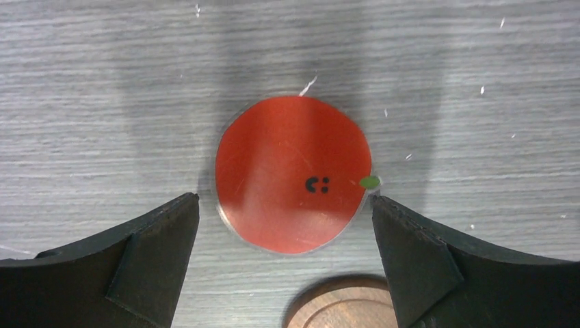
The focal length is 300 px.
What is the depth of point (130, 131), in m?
0.14
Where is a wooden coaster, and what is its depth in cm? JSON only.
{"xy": [349, 303], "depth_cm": 17.0}
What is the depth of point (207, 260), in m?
0.17
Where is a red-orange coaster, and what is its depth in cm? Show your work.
Pixel: (293, 157)
Edges: (217, 153), (364, 194)
Size in pixels = √((364 - 217)² + (194 - 153)²) = 153 px
Actual size ≈ 7.7 cm
Depth = focal length × actual size / size in pixels = 300 × 7.7 / 153 = 15.1 cm
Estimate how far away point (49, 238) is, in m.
0.17
